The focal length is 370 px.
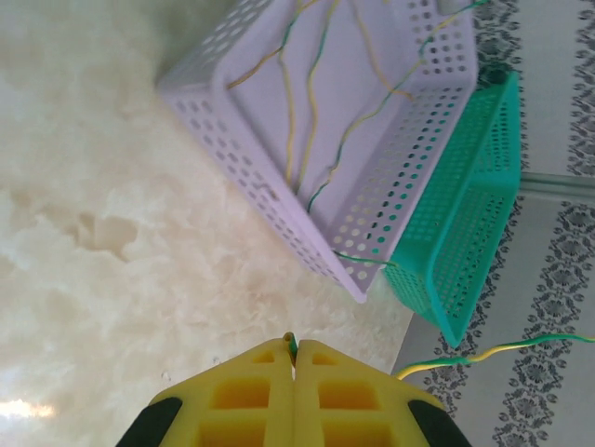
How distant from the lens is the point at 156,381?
0.29 metres

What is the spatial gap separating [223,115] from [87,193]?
0.10 m

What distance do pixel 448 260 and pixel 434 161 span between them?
0.952ft

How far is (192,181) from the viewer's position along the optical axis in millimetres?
277

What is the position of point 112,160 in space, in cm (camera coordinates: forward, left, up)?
(23.0, 11.3, 4.2)

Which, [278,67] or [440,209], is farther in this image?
[440,209]

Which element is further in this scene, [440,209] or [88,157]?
[440,209]

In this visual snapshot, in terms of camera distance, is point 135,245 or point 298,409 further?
point 135,245

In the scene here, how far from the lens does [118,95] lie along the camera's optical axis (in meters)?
0.22

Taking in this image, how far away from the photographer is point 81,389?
243mm

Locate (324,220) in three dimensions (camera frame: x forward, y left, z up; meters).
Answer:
(0.408, -0.037, 0.007)

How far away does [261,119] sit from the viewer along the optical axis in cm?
31.2

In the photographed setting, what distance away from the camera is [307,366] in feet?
0.25

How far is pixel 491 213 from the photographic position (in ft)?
2.16

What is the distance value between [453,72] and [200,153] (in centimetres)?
35.9

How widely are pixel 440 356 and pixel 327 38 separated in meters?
0.61

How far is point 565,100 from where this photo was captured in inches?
21.72

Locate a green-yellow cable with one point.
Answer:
(293, 345)
